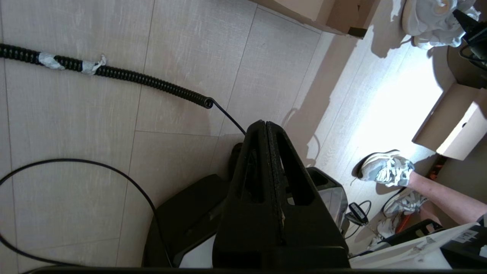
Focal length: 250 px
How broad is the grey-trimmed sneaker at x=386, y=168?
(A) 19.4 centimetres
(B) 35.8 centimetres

(A)

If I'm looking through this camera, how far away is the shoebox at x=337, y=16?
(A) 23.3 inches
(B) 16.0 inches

(A)

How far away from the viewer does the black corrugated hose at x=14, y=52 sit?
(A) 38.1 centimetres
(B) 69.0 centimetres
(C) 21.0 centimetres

(A)

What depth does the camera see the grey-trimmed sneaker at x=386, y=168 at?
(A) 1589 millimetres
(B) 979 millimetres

(B)

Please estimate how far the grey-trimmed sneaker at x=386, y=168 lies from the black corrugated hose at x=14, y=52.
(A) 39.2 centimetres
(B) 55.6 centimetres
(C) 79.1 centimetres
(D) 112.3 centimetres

(D)

